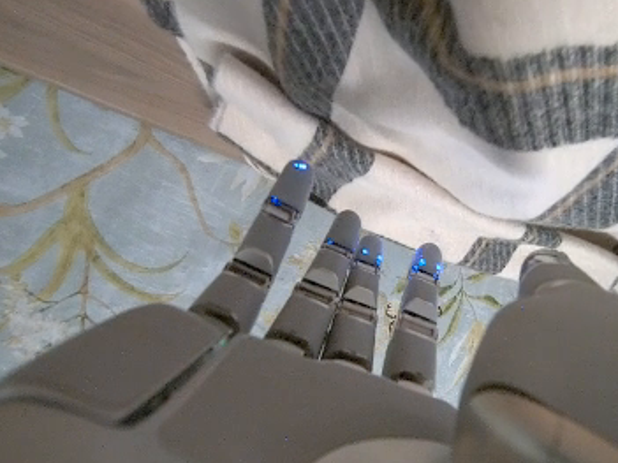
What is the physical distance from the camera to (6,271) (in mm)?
380

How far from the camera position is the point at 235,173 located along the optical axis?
0.451m

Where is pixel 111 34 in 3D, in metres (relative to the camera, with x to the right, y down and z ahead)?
(-0.125, -0.118, 0.299)

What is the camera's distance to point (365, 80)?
0.194 metres

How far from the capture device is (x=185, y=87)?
1.101ft

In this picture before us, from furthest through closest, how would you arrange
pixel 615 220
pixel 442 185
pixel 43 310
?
pixel 43 310 > pixel 442 185 > pixel 615 220

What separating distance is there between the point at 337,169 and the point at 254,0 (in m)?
0.112

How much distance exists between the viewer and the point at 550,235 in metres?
0.292

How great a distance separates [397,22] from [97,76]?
0.291 meters

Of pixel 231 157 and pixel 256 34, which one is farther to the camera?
pixel 231 157

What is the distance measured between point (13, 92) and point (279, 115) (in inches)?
11.25

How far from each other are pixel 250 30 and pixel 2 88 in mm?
303

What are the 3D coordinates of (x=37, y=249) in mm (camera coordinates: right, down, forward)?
(-229, 17, 389)

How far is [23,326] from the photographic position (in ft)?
1.234

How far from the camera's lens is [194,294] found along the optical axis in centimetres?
41.8

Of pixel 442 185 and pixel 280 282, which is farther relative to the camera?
pixel 280 282

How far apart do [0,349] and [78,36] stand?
0.241 metres

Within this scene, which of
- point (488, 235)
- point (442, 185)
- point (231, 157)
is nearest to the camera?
point (442, 185)

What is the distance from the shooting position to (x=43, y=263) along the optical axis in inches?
15.29

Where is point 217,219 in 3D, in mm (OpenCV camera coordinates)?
(-91, -10, 436)

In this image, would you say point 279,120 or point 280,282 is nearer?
point 279,120

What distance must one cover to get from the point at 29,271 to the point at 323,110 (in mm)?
305

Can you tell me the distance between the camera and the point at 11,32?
1.108ft
